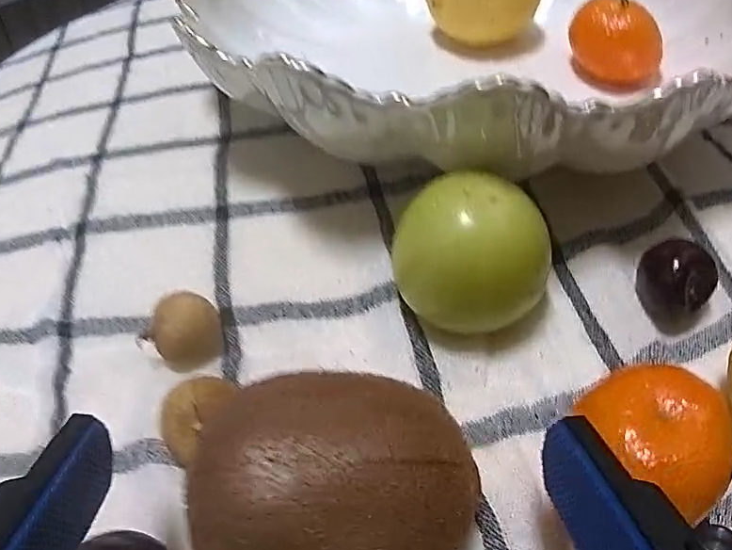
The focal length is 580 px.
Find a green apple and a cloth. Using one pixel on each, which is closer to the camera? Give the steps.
Green apple: pixel (470, 250), depth: about 15.1 cm
Cloth: pixel (31, 205), depth: about 24.5 cm
Comparison: 15.1 < 24.5
Answer: green apple
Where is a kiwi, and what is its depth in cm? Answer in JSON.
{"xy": [333, 493], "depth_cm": 10.1}
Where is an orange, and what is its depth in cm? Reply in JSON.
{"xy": [614, 40], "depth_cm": 22.7}
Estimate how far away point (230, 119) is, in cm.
27.2
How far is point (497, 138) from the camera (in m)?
0.159
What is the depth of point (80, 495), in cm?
9.3
